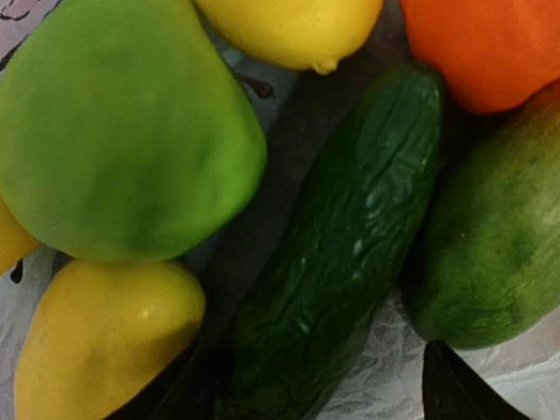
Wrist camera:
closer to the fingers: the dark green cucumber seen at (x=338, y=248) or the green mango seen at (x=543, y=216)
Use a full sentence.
The jaws are nearer to one of the dark green cucumber seen at (x=338, y=248) and the green mango seen at (x=543, y=216), namely the dark green cucumber.
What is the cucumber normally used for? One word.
Eating
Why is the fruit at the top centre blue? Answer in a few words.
It's yellow, not blue.
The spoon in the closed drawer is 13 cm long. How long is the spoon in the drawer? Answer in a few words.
13 cm
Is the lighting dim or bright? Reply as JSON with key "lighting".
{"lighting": "dim"}
